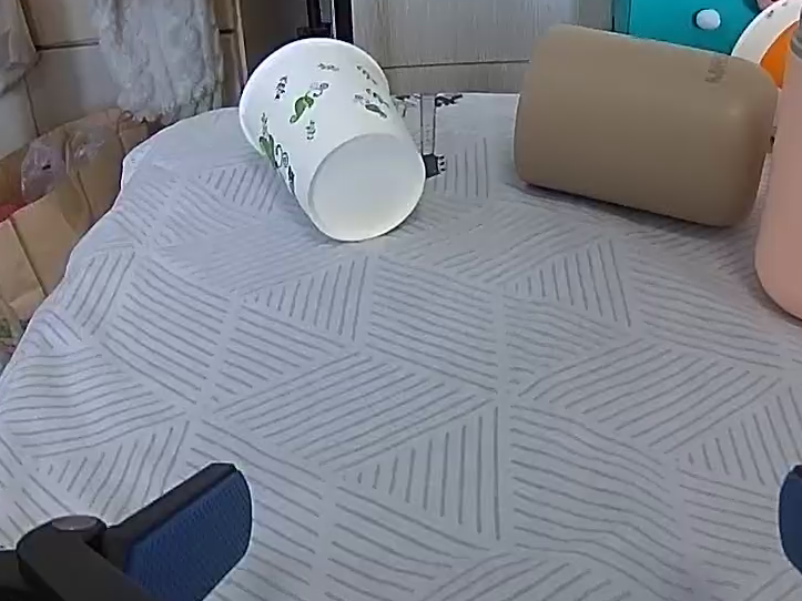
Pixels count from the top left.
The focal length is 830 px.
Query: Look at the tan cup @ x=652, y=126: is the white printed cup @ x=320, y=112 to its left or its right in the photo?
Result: left
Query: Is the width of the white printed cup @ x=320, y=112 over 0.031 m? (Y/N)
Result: Y
